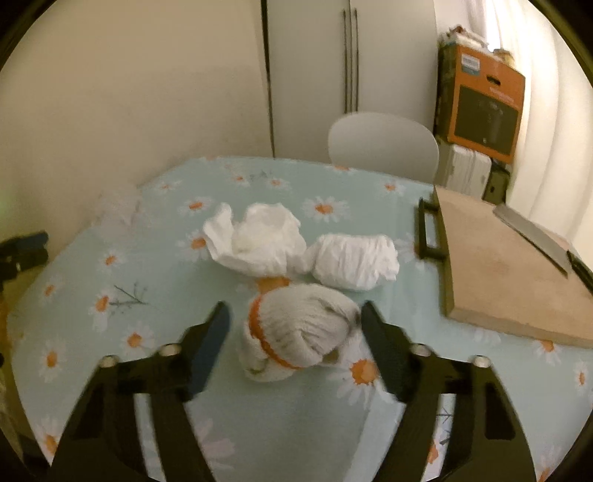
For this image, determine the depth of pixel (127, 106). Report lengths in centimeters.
31.7
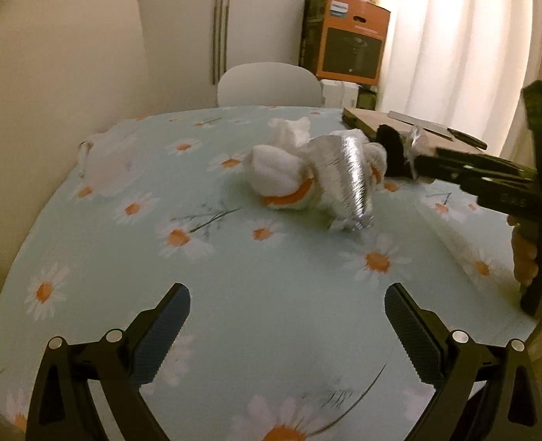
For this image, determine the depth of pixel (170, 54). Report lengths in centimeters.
106.8
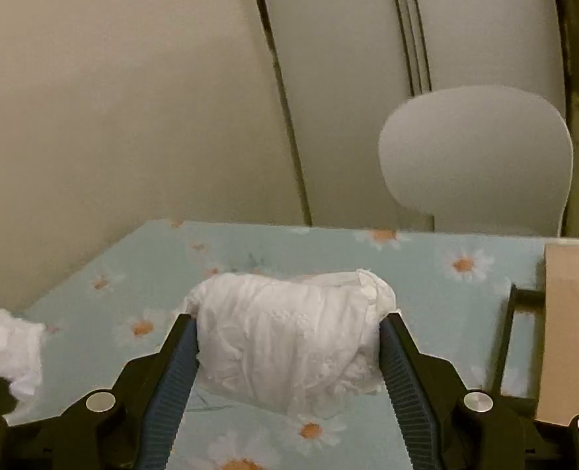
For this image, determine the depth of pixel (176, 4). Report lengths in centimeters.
72.9
